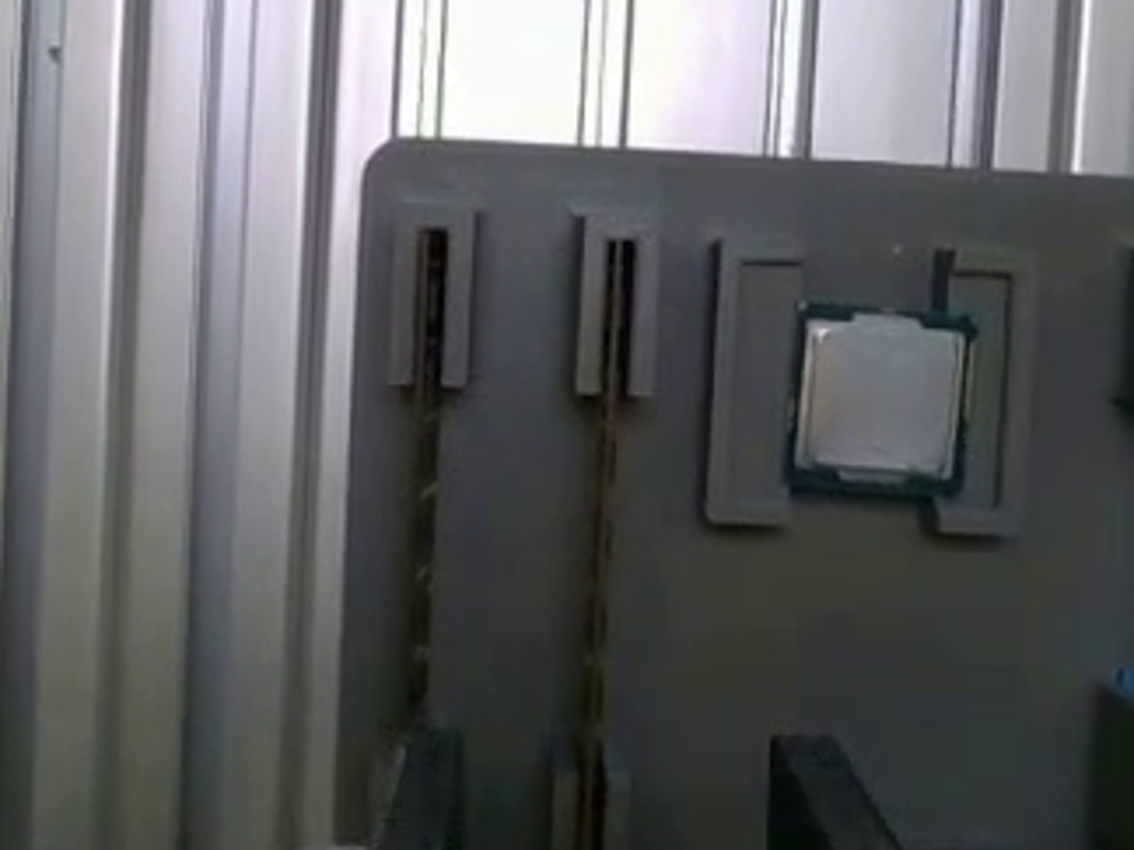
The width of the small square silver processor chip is 34 millimeters.
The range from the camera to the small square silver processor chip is 277 millimeters.
